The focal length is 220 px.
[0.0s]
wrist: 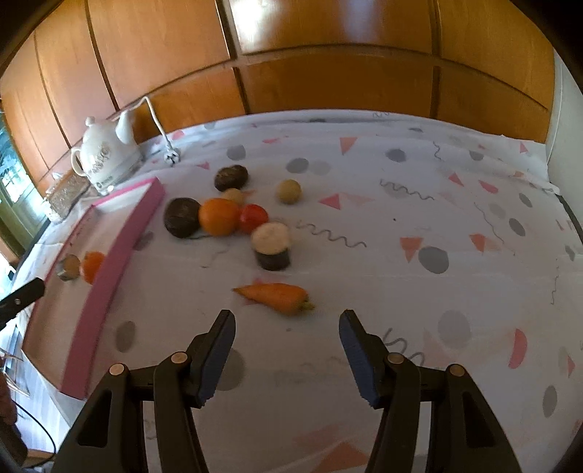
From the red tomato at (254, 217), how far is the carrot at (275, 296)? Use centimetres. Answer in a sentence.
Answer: Between the red tomato at (254, 217) and the carrot at (275, 296), the distance is 7.9 centimeters.
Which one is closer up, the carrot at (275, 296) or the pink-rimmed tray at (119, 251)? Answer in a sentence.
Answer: Between the carrot at (275, 296) and the pink-rimmed tray at (119, 251), the one more in the foreground is the carrot.
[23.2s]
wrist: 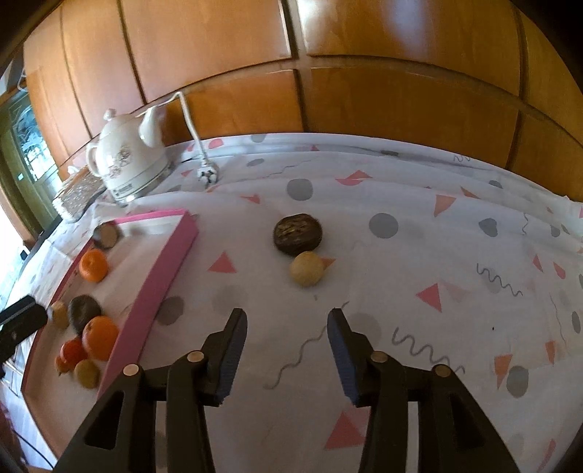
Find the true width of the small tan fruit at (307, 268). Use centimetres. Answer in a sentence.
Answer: From the image, the width of the small tan fruit at (307, 268) is estimated at 2.6 centimeters.
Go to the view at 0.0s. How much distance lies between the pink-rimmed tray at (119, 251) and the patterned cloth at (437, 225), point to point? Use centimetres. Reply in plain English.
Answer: Straight-line distance, the pink-rimmed tray at (119, 251) to the patterned cloth at (437, 225): 33.3 centimeters.
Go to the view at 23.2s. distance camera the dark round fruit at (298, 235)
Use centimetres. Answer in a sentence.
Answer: Measured from the camera, the dark round fruit at (298, 235) is 18.9 centimeters away.
